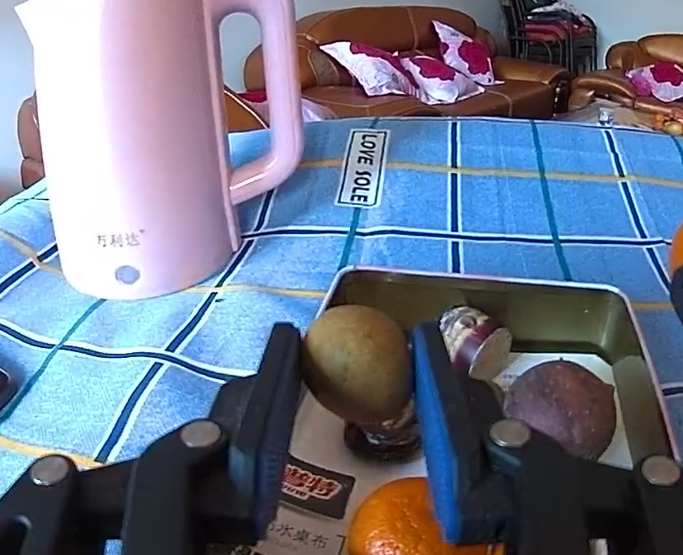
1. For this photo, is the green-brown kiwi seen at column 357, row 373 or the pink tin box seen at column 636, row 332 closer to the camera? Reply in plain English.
The green-brown kiwi, I think.
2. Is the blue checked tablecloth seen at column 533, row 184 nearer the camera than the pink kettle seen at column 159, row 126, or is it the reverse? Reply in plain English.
The pink kettle is closest.
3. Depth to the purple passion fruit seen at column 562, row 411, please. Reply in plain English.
It's about 172 mm away.
